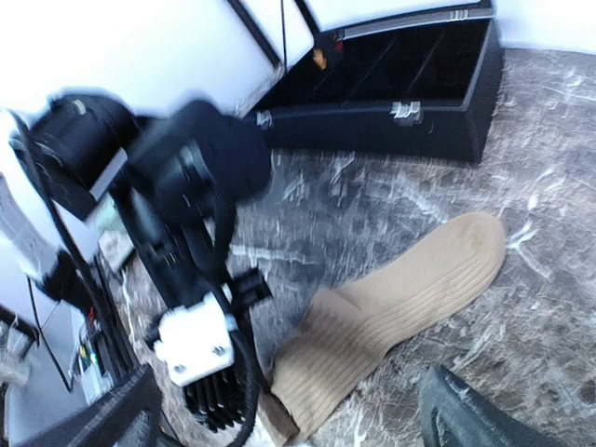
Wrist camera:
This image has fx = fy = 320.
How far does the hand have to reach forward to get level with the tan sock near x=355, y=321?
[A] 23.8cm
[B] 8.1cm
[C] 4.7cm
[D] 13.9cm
[D]
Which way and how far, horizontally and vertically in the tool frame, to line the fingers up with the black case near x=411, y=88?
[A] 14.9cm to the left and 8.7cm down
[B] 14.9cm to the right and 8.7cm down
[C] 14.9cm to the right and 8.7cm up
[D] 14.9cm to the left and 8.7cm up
[C]
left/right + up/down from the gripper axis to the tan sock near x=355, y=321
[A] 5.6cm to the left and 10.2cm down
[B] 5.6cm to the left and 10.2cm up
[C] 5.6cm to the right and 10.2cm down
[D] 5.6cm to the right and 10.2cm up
[C]
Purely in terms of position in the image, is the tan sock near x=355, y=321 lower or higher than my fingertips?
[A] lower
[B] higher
[B]
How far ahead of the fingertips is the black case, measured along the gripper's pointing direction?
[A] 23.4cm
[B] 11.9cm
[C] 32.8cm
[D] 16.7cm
[C]
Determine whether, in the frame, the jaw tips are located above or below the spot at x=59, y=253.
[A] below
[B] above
[A]
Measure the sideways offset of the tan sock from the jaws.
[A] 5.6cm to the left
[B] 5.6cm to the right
[B]
